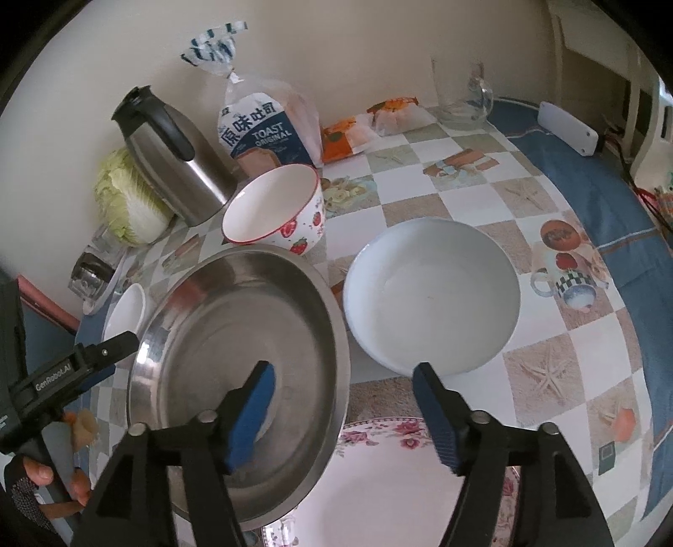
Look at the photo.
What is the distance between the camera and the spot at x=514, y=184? roughly 23cm
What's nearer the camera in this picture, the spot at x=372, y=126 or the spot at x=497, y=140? the spot at x=497, y=140
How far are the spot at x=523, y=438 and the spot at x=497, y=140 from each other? roughly 39cm
